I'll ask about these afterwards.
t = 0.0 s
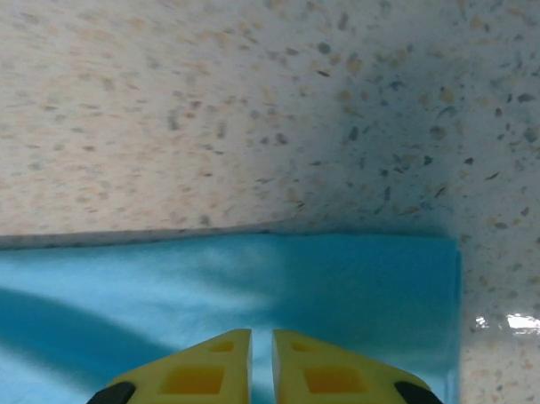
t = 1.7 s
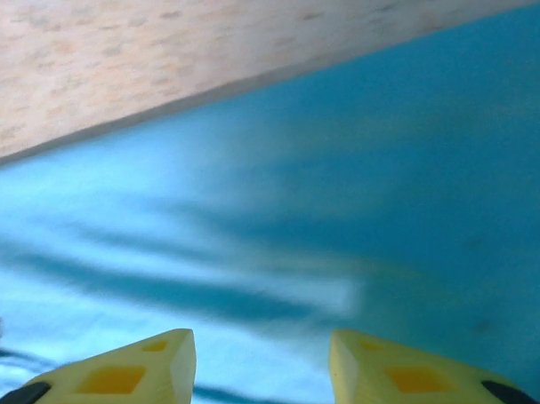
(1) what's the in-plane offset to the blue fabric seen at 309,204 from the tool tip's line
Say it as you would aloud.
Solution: Right: thirteen millimetres, up: thirty-one millimetres
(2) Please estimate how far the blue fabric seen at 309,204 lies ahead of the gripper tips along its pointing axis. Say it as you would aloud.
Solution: Twenty-two millimetres
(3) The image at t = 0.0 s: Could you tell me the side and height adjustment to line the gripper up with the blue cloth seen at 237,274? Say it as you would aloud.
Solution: Left: seven millimetres, up: eleven millimetres
